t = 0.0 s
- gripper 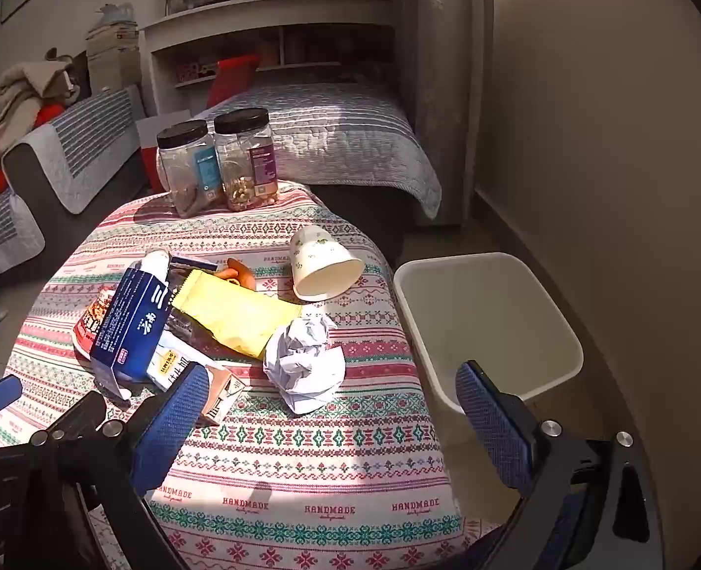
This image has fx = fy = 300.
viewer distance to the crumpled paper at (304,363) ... 21.5 centimeters.
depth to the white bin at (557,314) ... 34.3 centimeters.
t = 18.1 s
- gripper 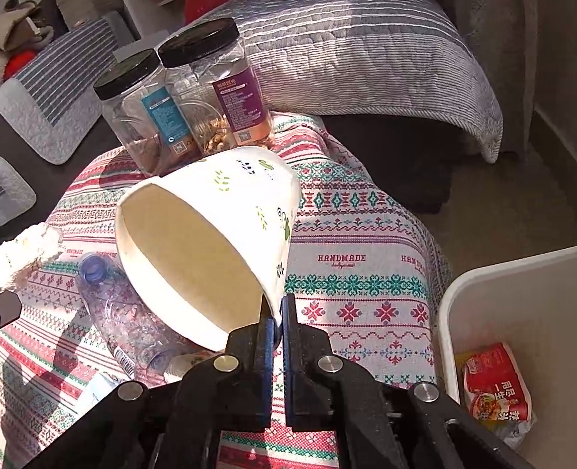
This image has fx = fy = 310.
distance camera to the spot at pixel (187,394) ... 6.4 centimeters.
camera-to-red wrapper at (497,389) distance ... 30.2 centimeters.
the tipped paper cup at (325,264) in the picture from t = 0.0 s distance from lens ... 32.4 centimeters.
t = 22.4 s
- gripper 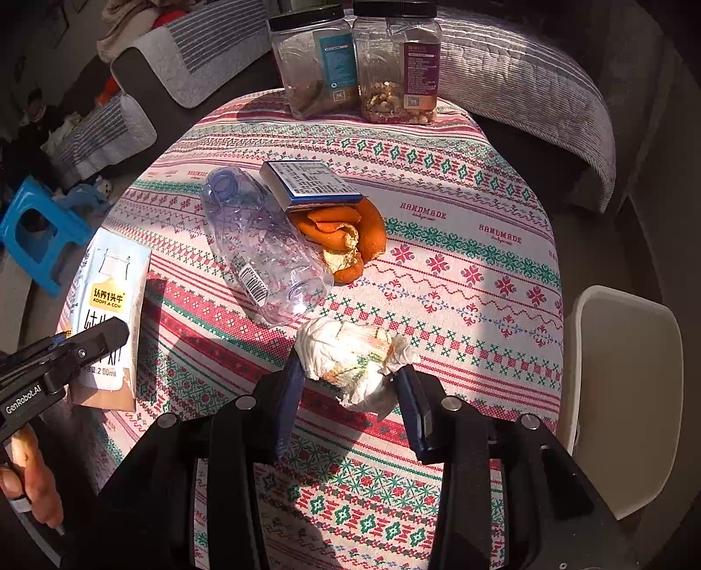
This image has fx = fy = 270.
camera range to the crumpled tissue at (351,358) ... 10.1 centimeters.
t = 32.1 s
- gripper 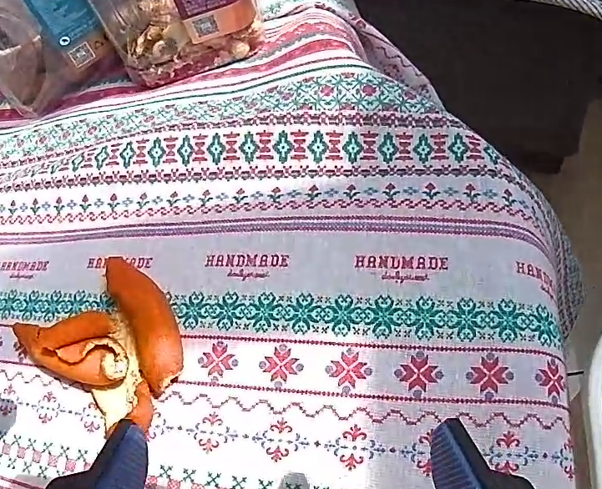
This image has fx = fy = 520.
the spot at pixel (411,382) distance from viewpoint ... 19.2 centimeters.
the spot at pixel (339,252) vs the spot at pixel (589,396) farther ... The spot at pixel (339,252).
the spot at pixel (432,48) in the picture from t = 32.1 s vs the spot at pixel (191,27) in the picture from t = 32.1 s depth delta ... 10.0 centimeters.
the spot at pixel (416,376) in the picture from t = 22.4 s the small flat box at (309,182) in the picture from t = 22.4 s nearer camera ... The spot at pixel (416,376) in the picture from t = 22.4 s.
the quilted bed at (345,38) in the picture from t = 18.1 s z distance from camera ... 31.5 centimeters.
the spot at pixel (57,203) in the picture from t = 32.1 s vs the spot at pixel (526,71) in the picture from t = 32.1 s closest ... The spot at pixel (57,203) in the picture from t = 32.1 s.
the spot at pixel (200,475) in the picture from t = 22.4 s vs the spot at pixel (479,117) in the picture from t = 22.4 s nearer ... The spot at pixel (200,475) in the picture from t = 22.4 s.
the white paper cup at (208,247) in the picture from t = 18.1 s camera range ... 14.1 centimeters.
